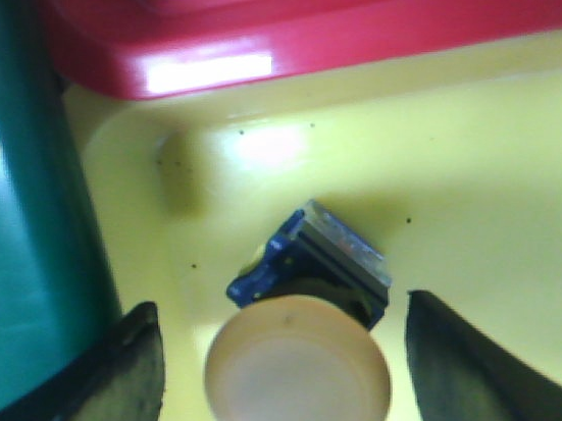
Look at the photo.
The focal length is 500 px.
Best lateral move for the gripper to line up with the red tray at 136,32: left.
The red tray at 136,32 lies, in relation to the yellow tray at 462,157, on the left side of it in the image.
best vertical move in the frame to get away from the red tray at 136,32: down
